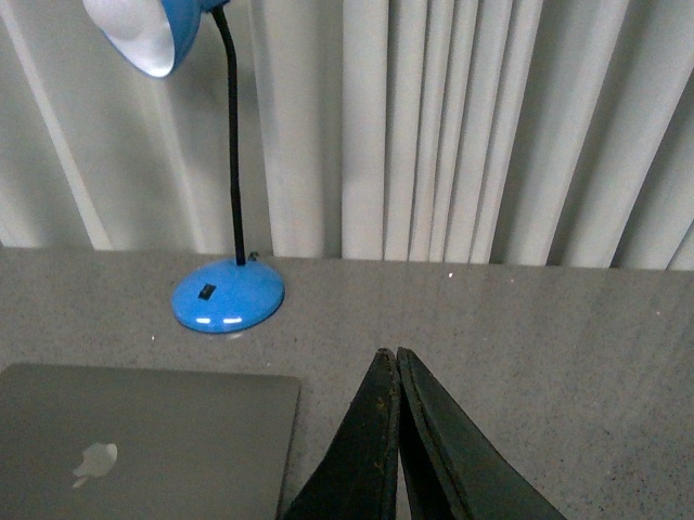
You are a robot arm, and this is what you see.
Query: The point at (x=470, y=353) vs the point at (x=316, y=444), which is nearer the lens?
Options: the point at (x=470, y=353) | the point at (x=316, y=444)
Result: the point at (x=316, y=444)
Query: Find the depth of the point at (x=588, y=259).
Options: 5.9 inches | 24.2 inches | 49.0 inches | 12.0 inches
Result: 24.2 inches
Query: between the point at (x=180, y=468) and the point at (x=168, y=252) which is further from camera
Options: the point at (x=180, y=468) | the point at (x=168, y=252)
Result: the point at (x=168, y=252)
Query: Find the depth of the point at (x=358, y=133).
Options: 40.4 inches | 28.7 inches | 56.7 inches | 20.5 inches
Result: 20.5 inches
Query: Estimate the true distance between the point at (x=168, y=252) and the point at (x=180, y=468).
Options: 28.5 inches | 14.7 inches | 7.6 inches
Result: 14.7 inches
